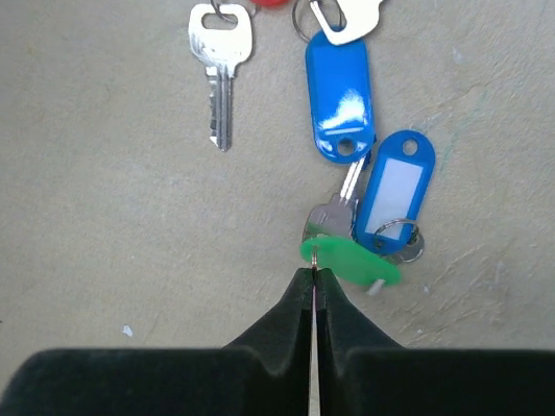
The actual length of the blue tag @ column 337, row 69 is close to 0.041 m.
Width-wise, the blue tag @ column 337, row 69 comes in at 0.022 m.
